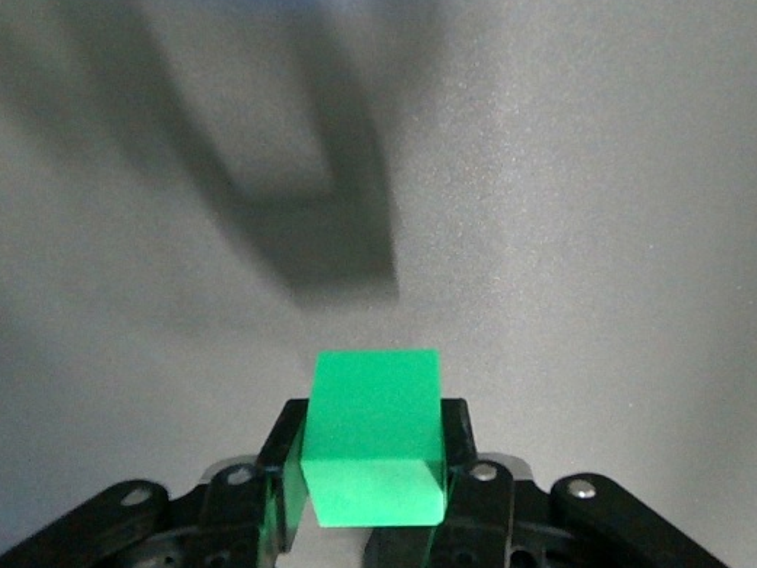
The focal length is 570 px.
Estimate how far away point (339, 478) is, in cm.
13.8
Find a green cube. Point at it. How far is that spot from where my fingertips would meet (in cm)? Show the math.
Where the fingertips would meet: at (377, 455), depth ≈ 16.4 cm
Green cube: at (374, 432), depth ≈ 14.0 cm
Ahead = object depth - fingertip depth = 14.0 - 16.4 = -2.4 cm
Right of the fingertips ≈ 0.1 cm
Down from the fingertips ≈ -1.5 cm
Total distance = √(ahead² + right² + down²) = √((-2.4)² + 0.1² + (-1.5)²) = 2.8 cm
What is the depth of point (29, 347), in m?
0.20
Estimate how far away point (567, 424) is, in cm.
25.0
